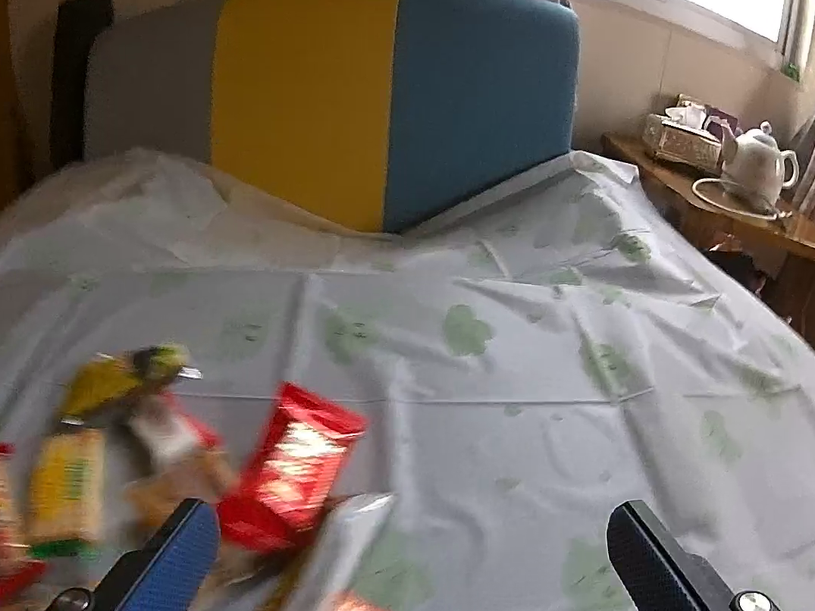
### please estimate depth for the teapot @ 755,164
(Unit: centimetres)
Roughly 73.0 centimetres from the viewpoint.

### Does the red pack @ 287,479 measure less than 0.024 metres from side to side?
nope

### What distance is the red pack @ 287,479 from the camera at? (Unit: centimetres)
Roughly 25.3 centimetres.

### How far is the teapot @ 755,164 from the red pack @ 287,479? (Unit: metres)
Approximately 1.057 metres.

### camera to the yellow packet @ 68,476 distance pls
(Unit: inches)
9.1 inches from the camera.

